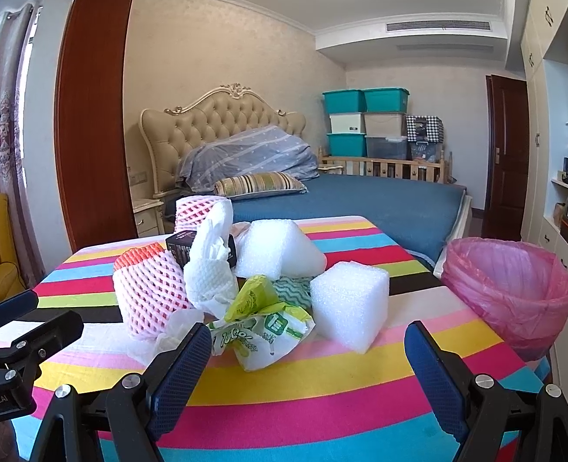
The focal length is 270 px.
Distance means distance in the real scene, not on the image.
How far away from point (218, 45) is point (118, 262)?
2.78 m

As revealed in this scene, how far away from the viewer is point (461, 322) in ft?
0.78

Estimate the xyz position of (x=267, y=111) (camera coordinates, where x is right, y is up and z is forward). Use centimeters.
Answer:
(-20.5, 131.3, 274.3)

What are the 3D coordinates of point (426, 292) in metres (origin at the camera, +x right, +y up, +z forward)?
(0.184, -0.077, 0.307)

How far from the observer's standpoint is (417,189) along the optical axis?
169.8 centimetres

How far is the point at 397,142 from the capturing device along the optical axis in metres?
3.04

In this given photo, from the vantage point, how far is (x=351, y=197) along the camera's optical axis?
1498 millimetres

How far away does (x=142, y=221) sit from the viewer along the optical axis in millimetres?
1673

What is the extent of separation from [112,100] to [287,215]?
0.89 meters

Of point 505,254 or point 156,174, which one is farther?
point 156,174

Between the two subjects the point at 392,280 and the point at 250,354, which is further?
the point at 392,280

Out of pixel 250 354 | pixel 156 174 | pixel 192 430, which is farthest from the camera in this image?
pixel 156 174

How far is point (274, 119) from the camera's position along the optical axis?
9.319ft

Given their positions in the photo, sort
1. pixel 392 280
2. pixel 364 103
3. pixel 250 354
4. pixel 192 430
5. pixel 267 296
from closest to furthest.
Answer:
pixel 192 430, pixel 250 354, pixel 267 296, pixel 392 280, pixel 364 103

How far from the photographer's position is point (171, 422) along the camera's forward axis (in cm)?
6.8

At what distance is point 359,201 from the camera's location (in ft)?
4.53

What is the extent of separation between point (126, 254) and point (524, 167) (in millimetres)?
4096

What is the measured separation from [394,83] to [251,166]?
307.4cm

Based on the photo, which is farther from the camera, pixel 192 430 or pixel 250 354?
pixel 250 354

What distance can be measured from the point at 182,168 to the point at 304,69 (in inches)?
95.38

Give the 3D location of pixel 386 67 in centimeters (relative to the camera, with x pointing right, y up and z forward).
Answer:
(155.3, 268.3, 351.9)

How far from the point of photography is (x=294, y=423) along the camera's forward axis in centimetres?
16.2

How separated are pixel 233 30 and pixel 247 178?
2.01 m
